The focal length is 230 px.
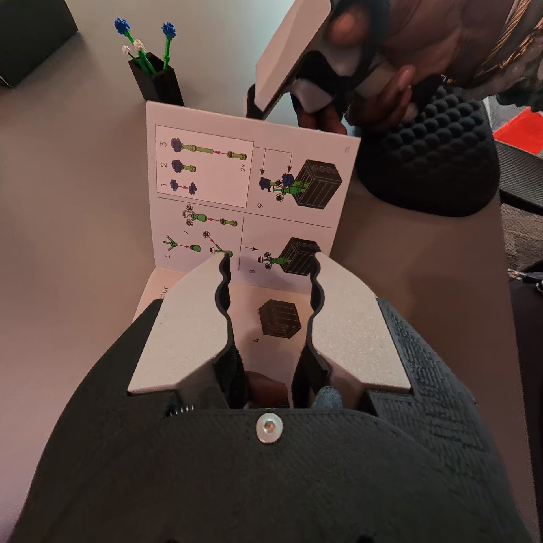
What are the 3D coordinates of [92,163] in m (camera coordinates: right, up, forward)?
(-0.159, 0.095, 0.202)

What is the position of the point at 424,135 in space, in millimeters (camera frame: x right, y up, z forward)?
(142, 127, 212)

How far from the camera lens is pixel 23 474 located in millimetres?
121

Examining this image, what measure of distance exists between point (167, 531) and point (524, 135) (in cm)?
128.5

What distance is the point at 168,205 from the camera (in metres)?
0.144

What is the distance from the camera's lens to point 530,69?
17.8 centimetres

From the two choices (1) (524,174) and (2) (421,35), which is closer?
(2) (421,35)

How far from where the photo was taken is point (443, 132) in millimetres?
211

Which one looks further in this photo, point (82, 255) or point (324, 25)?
point (82, 255)

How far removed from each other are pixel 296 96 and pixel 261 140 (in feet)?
0.206

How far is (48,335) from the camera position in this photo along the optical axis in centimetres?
14.7

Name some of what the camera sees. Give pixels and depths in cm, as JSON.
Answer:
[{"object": "black bumpy cushion", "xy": [426, 164], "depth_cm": 19.7}, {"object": "instruction booklet", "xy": [249, 188], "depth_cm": 13.7}, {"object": "black Lego vase", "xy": [160, 82], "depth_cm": 20.7}, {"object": "grey table", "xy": [73, 235], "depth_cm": 17.5}, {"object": "black box", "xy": [26, 38], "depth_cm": 23.1}]

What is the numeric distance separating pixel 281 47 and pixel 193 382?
0.484 feet

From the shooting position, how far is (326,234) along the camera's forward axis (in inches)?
5.65

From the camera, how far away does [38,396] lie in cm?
13.5

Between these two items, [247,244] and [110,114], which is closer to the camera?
[247,244]

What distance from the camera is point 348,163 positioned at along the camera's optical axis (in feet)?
0.422

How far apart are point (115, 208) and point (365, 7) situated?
0.681 feet
